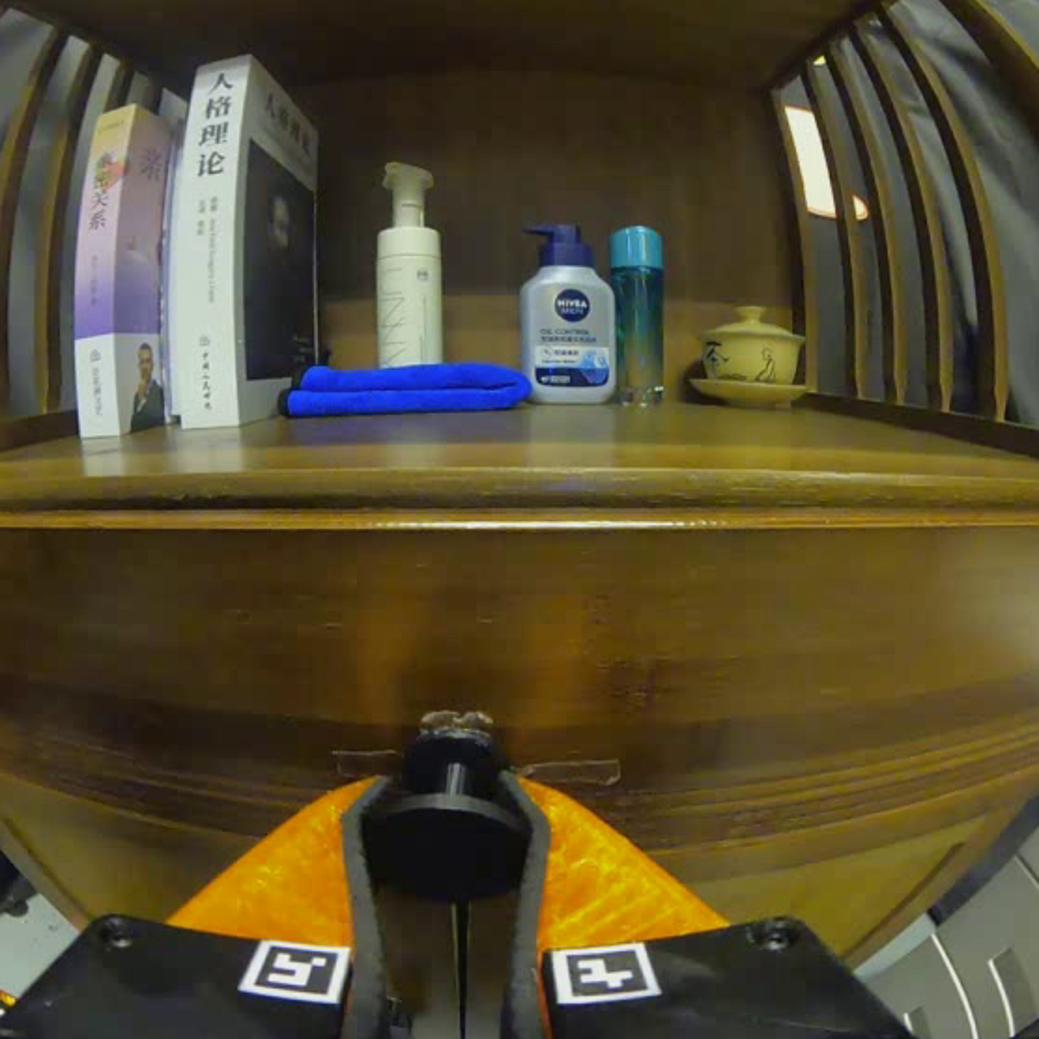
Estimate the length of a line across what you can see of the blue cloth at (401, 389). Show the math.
True size ≈ 13.0 cm
Opposite edges: (291, 392), (527, 386)
Size in the image = √((527 - 291)² + (392 - 386)²) = 236 px
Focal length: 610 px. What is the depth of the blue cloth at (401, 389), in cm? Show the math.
Distance from the camera = focal length × true size / size in the image = 610 × 13.0 / 236 = 33.6 cm
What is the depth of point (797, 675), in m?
0.149
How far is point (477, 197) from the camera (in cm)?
42.2
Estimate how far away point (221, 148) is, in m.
0.245
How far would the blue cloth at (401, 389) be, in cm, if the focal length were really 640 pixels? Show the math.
Distance from the camera = focal length × true size / size in the image = 640 × 13.0 / 236 = 35.3 cm
